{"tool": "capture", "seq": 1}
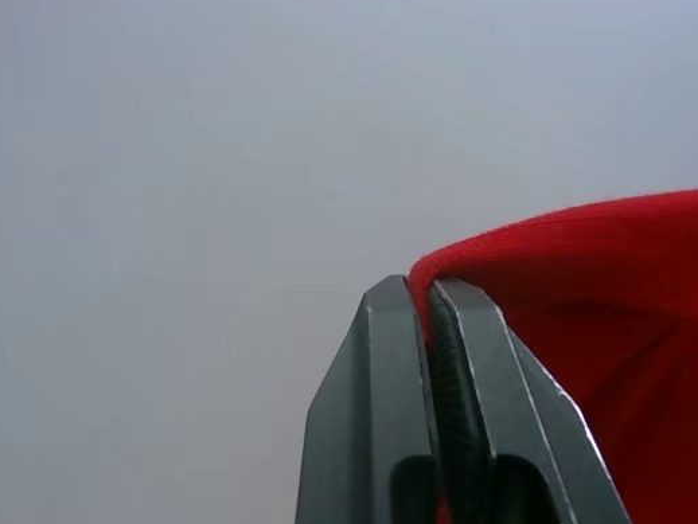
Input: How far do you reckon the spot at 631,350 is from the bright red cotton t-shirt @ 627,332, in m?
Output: 0.006 metres
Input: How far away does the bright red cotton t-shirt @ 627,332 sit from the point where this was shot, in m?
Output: 0.111 metres
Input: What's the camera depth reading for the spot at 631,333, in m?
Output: 0.111 metres
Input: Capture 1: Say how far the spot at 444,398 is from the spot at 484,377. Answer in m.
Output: 0.009 metres
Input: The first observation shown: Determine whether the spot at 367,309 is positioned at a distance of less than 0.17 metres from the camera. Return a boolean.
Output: True
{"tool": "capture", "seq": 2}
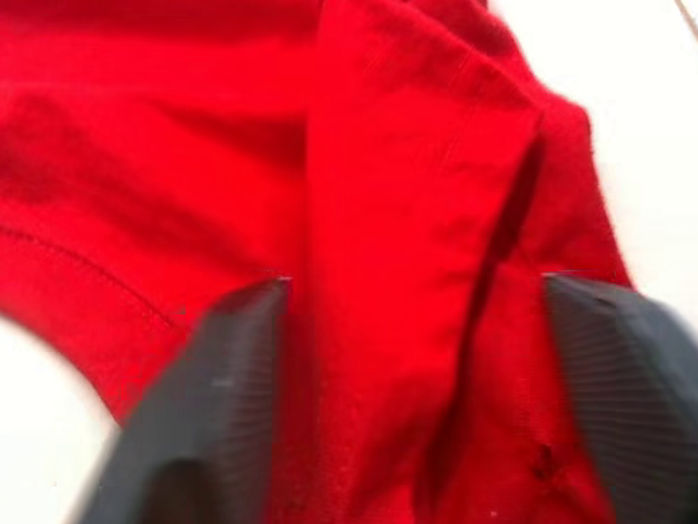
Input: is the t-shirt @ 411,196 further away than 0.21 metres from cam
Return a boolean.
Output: False
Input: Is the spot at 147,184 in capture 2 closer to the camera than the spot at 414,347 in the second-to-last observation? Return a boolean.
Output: False
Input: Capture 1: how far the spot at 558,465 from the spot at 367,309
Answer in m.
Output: 0.032 metres
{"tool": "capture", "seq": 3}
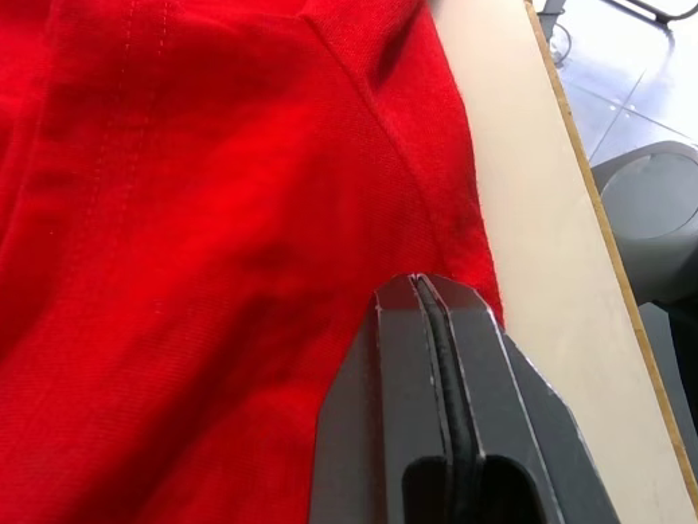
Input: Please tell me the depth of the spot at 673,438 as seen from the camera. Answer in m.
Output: 0.100 metres
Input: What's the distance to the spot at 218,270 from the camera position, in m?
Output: 0.089 metres
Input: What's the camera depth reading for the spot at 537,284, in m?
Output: 0.113 metres
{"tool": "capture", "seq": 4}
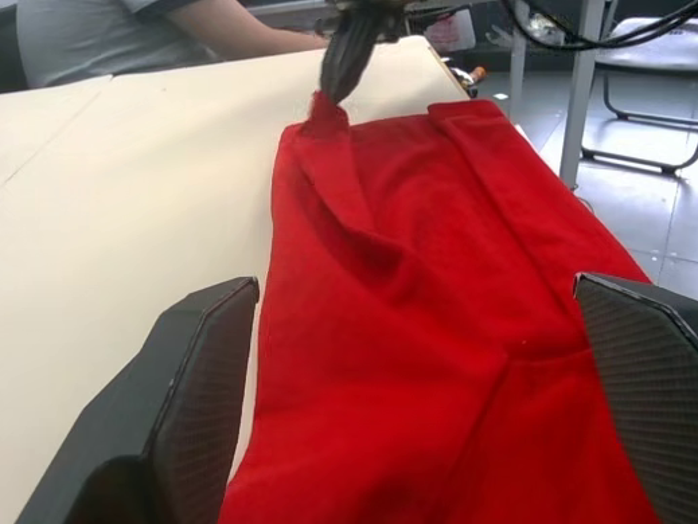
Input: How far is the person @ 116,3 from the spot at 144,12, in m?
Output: 0.053 metres
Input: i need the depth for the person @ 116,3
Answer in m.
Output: 0.832 metres
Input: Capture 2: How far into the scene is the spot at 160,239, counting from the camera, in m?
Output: 0.100 metres
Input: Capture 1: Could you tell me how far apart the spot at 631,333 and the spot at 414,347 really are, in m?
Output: 0.065 metres
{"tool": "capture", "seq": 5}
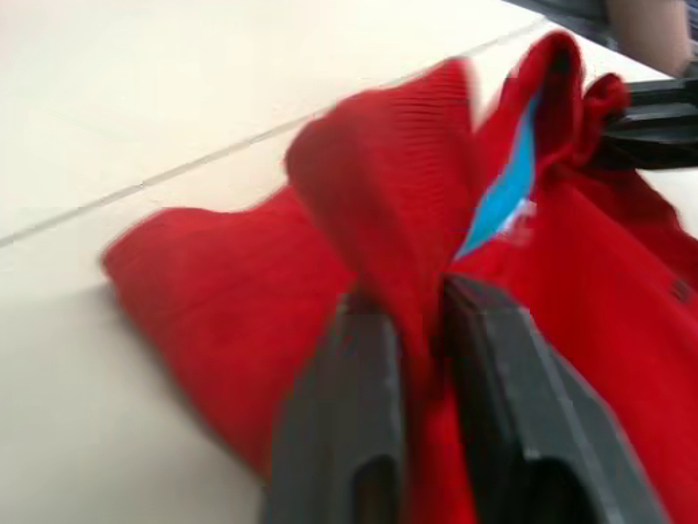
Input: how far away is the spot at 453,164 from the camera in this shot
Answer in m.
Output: 0.086 metres
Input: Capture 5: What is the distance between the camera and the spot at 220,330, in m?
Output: 0.122 metres
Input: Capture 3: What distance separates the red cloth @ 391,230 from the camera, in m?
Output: 0.104 metres
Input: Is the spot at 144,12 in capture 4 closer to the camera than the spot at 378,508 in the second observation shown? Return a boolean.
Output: False
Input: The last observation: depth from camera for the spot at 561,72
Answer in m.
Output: 0.177 metres
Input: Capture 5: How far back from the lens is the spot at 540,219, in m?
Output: 0.194 metres
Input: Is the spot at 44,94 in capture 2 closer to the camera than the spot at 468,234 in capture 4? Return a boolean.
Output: True
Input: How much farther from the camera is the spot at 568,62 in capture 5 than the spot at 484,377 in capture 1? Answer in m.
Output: 0.108 metres
